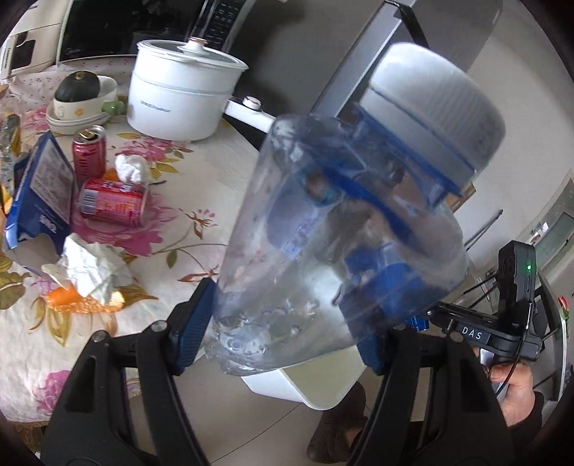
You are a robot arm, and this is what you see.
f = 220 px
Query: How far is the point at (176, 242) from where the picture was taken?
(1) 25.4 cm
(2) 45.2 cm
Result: 1
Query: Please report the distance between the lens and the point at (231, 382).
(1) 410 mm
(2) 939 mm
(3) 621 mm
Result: 1
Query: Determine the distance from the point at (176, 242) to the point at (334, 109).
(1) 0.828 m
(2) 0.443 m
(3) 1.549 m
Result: 2
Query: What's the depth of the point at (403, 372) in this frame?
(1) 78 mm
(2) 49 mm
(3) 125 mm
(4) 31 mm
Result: 2
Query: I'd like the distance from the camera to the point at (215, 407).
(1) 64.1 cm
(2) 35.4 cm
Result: 2
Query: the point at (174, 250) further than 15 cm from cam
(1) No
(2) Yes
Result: 2
